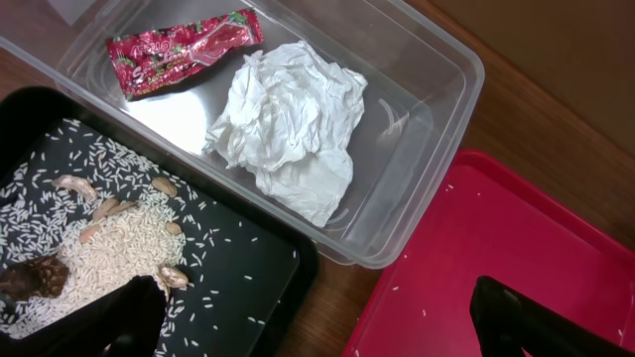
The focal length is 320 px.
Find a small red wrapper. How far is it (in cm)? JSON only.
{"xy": [157, 56], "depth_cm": 28.8}
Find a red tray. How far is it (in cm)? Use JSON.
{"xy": [494, 231], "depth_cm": 34.1}
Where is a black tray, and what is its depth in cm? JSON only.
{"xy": [276, 259], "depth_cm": 29.3}
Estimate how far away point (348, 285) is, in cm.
30.5
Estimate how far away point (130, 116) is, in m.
0.285
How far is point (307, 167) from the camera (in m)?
0.296
